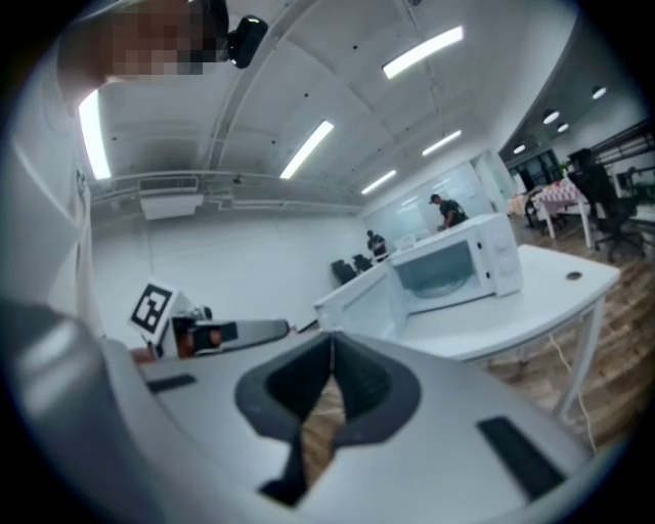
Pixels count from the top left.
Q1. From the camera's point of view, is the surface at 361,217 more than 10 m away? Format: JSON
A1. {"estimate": false}

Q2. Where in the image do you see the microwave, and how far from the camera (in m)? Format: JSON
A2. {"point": [454, 271], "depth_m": 0.61}

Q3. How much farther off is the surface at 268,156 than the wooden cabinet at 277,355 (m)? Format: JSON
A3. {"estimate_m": null}

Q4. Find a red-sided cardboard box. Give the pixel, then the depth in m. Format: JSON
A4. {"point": null, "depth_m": null}

